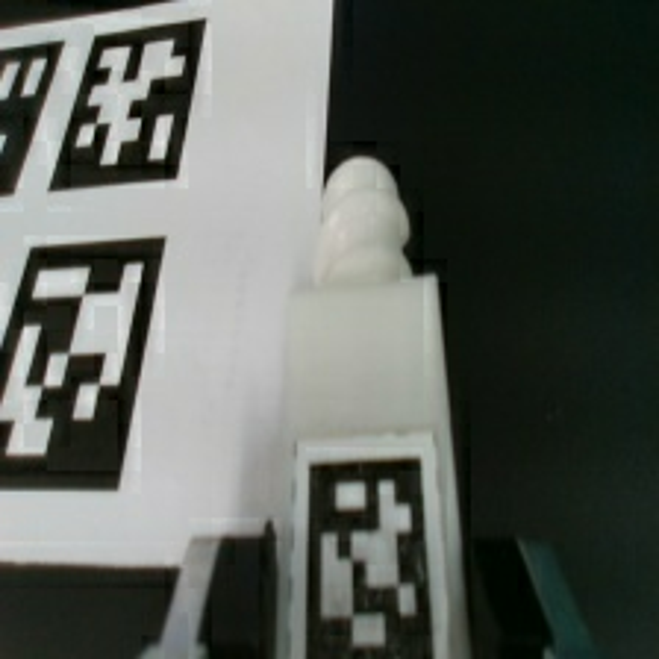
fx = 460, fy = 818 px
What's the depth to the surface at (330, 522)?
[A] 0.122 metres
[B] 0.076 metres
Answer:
B
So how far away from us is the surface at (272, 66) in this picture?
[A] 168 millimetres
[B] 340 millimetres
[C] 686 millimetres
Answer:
A
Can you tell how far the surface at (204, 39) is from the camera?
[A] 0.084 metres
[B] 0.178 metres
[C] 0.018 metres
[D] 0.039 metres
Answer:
B
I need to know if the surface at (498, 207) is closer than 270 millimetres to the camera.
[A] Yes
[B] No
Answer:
A
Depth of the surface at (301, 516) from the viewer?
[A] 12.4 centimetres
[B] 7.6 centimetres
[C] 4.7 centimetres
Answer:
B
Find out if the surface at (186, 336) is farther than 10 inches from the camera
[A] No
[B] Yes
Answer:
A
